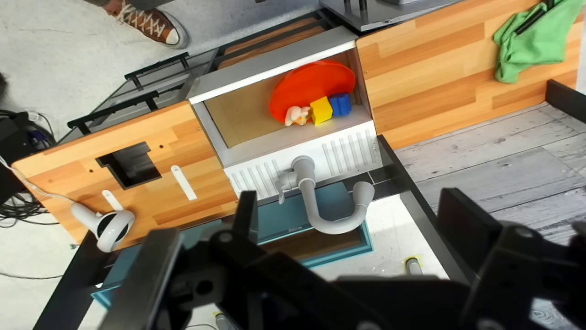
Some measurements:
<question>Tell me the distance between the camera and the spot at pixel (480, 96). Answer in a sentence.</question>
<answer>The z-distance from the camera to the spot at pixel (480, 96) is 677 millimeters.</answer>
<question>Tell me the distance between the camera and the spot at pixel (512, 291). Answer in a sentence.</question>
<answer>The z-distance from the camera to the spot at pixel (512, 291) is 83 millimeters.</answer>
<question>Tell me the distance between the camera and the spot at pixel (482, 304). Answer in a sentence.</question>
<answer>The z-distance from the camera to the spot at pixel (482, 304) is 76 millimeters.</answer>
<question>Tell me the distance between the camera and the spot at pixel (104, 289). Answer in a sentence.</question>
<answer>The z-distance from the camera to the spot at pixel (104, 289) is 684 millimeters.</answer>
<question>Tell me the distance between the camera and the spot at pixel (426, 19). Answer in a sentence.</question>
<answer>The z-distance from the camera to the spot at pixel (426, 19) is 594 millimeters.</answer>
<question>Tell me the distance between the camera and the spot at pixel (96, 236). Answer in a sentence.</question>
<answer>The z-distance from the camera to the spot at pixel (96, 236) is 749 millimeters.</answer>
